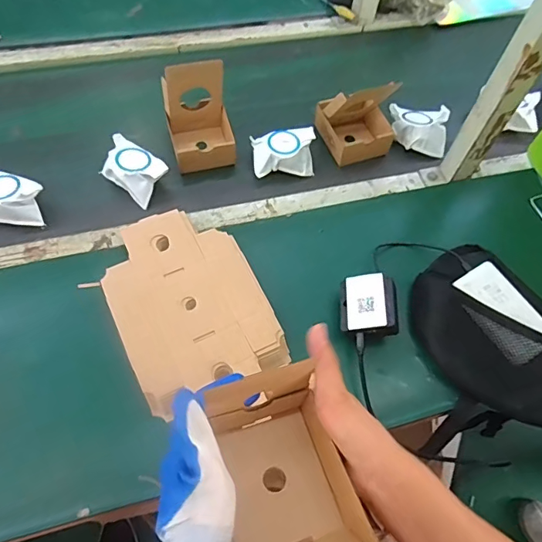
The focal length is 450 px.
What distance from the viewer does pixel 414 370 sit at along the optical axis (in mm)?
620

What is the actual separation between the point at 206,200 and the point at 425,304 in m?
0.398

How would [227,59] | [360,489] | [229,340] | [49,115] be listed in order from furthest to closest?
[227,59] > [49,115] > [229,340] > [360,489]

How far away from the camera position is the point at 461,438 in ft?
4.176

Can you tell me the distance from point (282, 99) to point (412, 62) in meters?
0.336

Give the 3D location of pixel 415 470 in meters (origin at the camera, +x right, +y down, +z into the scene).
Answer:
(0.112, 0.154, 0.350)

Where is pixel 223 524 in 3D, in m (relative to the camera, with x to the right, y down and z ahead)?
(-0.032, 0.172, 0.308)

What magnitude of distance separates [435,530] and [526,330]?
0.355m

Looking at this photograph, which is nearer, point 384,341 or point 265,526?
point 265,526

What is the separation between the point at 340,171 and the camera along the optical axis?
81.4cm

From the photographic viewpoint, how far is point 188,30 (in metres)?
0.982

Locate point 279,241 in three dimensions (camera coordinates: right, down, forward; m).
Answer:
(0.014, -0.047, 0.721)

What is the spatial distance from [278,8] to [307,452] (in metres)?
0.981

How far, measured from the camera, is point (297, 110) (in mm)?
925

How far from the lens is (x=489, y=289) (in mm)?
635

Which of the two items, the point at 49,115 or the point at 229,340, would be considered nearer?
the point at 229,340

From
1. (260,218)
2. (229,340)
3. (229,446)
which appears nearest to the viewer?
(229,446)

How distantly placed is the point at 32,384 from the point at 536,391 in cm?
66.9

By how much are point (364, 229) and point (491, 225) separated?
10.08 inches

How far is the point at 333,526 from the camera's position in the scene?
14.90 inches

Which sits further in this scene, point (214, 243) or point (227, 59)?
point (227, 59)

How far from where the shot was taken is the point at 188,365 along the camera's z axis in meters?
0.568

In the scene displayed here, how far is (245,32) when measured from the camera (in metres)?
0.981
